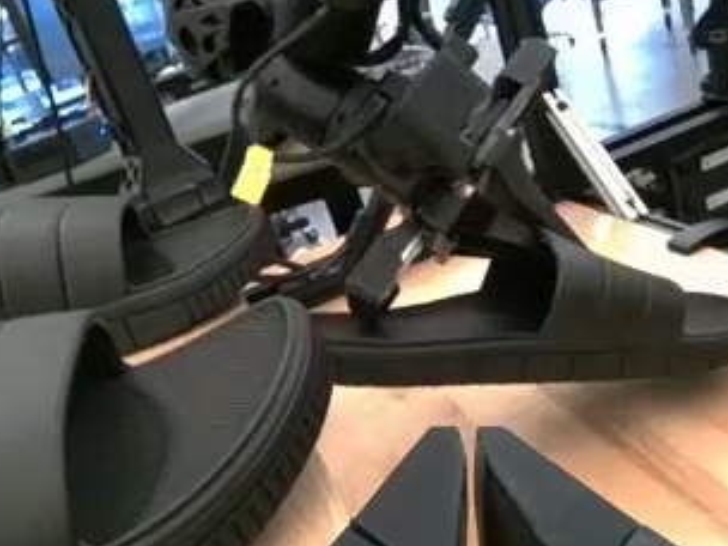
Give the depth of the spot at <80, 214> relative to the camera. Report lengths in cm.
34.4 centimeters

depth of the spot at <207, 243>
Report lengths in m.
0.355 meters

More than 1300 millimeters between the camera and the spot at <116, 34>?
No

